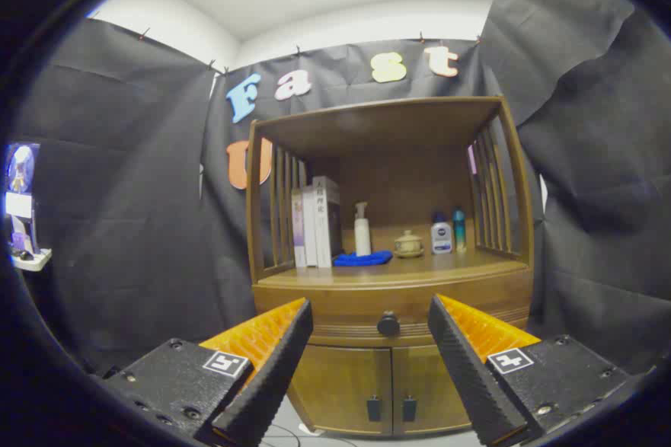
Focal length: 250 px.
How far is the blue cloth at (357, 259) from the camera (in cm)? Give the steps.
Actual size ≈ 15.4 cm
Edge pixels: (332, 262), (391, 256)
Apparent size = sqrt((391 - 332)^2 + (262 - 256)^2) = 59 px
Distance = focal length * actual size / apparent size = 250 * 15.4 / 59 = 65.3 cm
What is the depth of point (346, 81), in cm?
125.4
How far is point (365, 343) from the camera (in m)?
0.38
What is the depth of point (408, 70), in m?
1.23
